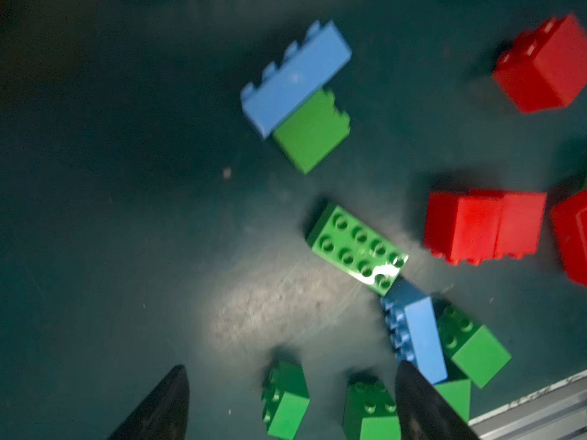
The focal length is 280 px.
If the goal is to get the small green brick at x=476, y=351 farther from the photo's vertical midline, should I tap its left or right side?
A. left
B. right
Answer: A. left
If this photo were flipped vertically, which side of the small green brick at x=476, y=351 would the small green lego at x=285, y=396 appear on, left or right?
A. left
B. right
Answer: A. left
